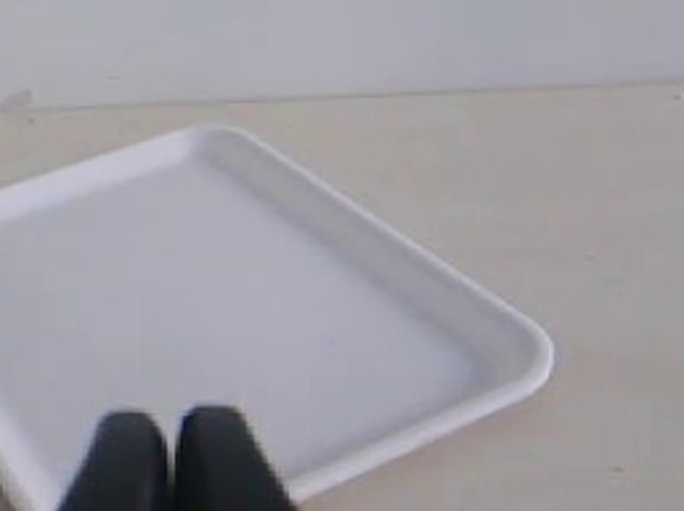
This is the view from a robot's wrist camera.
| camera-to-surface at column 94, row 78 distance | 0.69 metres |
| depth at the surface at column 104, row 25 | 0.68 metres |
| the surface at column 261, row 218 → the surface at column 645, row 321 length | 0.17 metres |
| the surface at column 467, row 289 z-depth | 0.52 metres |
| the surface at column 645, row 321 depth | 0.51 metres |
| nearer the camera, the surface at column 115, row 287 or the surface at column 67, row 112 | the surface at column 115, row 287 |
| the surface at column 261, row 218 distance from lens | 0.59 metres |
